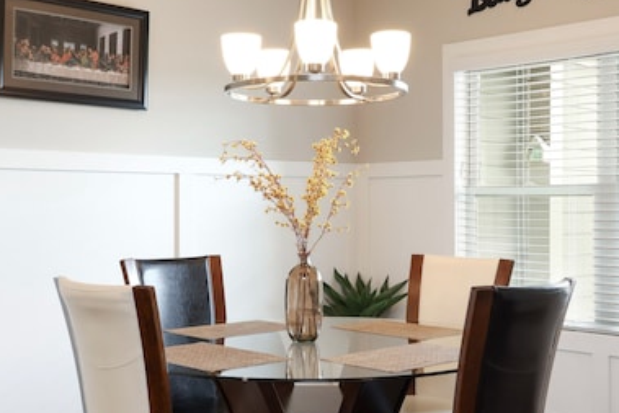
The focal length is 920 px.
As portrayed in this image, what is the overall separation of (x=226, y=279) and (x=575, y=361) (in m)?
1.76

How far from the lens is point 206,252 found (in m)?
4.63

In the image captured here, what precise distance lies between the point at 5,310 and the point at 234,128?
1.49 meters

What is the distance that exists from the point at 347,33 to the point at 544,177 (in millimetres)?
1507

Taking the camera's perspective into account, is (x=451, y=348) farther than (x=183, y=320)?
No

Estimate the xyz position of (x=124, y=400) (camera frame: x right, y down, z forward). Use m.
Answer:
(-0.45, 0.48, 2.29)

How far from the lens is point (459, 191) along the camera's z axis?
15.9ft

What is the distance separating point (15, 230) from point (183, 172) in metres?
0.90

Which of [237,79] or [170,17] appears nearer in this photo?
[237,79]

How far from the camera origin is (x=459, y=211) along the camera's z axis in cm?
485

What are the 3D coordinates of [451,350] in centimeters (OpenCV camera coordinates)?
(42, 42, 273)

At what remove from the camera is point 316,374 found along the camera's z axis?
2381 mm

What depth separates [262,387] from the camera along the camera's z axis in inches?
108

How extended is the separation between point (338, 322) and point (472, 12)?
208 cm

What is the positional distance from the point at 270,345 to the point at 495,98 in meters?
2.36

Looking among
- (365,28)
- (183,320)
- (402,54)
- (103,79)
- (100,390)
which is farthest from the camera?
(365,28)

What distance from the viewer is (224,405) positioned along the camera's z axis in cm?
317

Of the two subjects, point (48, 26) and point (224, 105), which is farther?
point (224, 105)

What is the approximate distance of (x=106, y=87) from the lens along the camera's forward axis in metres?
4.19

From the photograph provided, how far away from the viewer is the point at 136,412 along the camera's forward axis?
2262mm

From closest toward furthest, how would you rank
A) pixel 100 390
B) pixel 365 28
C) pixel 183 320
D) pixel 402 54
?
pixel 100 390, pixel 402 54, pixel 183 320, pixel 365 28

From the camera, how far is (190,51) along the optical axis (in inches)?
179

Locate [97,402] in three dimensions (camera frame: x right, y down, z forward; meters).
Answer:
(-0.55, 0.51, 2.40)
